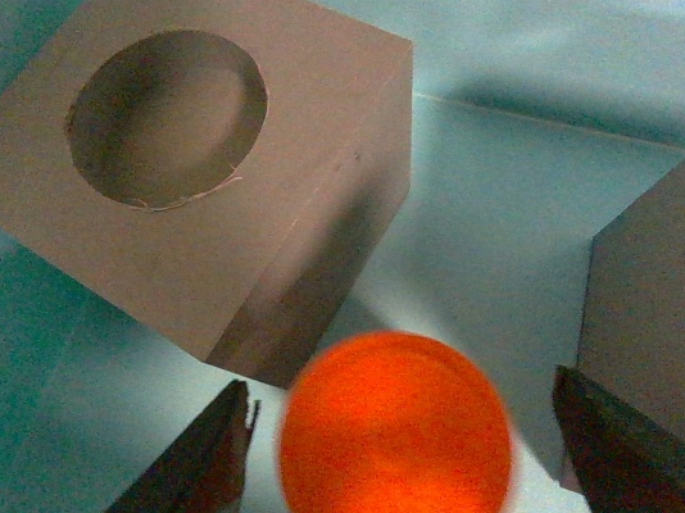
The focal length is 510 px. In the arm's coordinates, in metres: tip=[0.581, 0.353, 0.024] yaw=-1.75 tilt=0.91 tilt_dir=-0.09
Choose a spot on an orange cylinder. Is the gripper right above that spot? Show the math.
Orange cylinder: pixel (391, 449)
Going straight down, the gripper lands at: (378, 386)
Error right in the image ~ 0.003 m
Error up in the image ~ -0.012 m
Image right, in the arm's axes = (cos(yaw), sin(yaw)) = (cos(-1.75), sin(-1.75)) = (-0.178, -0.984)
Image up, in the arm's axes = (-sin(yaw), cos(yaw)) = (0.984, -0.178)
Move = error right * image right + error up * image up = 0.003 * (-0.178, -0.984) + (-0.012) * (0.984, -0.178) = (-0.012, -0.001) m
Target = tip + move = (0.581, 0.353) + (-0.012, -0.001) = (0.569, 0.352) m
Length of the move = sqrt((-0.012)**2 + (-0.001)**2) = 0.012 m
Lined up (within 0.02 m)? 0.012 < 0.02, so yes
